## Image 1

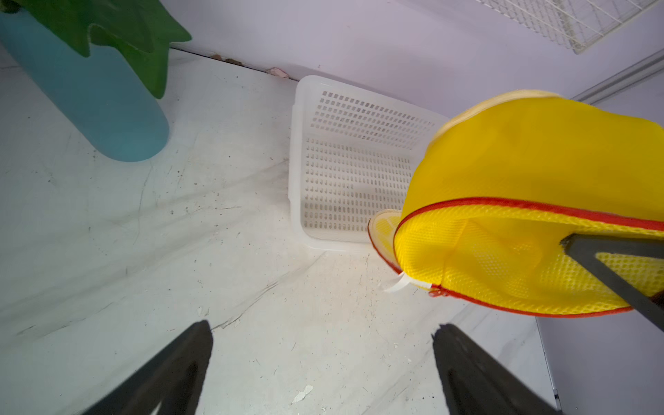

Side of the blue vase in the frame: left.
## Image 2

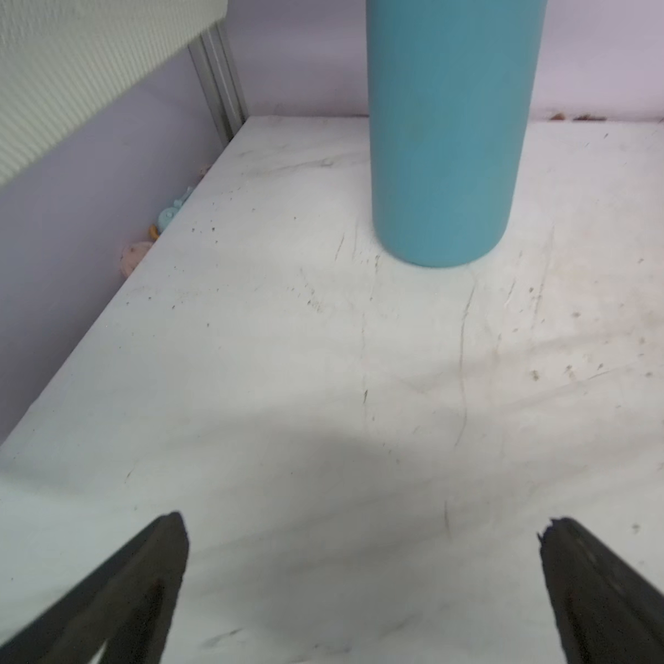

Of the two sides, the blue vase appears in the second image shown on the right.
